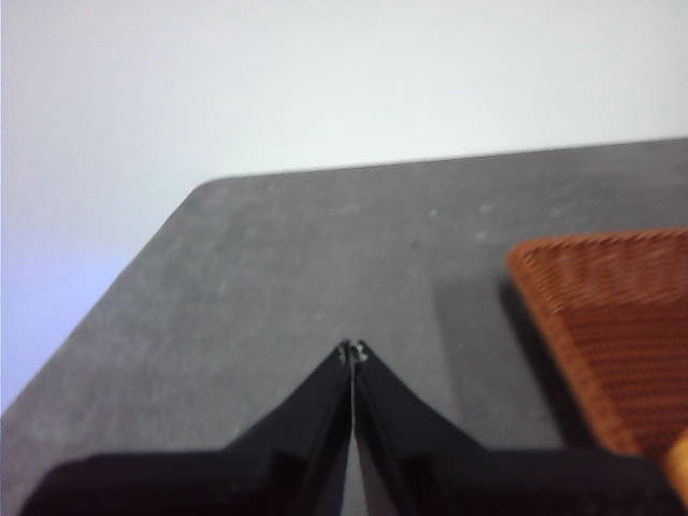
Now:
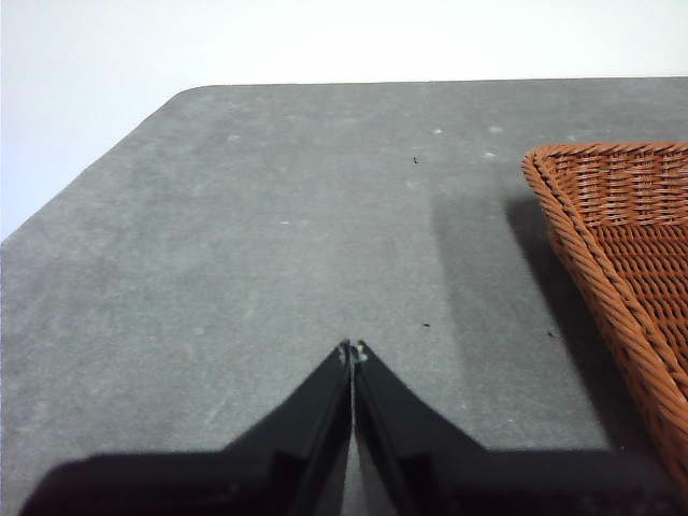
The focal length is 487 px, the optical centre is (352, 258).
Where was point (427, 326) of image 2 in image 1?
hidden
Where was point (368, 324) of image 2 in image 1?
hidden
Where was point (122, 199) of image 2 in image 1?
[156, 302]
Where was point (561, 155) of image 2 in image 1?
[541, 249]
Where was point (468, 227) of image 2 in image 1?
[465, 312]
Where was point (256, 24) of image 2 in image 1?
[264, 123]
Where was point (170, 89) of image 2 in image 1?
[189, 183]
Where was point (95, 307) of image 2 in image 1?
[143, 413]
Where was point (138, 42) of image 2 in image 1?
[159, 145]
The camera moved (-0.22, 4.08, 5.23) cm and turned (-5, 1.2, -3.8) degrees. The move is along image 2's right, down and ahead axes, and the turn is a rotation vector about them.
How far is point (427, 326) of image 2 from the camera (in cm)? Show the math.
In image 1: hidden, so can't triangulate
Depth by eye: about 30.0 cm
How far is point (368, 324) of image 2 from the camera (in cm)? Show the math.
In image 1: hidden, so can't triangulate
Depth by eye: about 30.3 cm
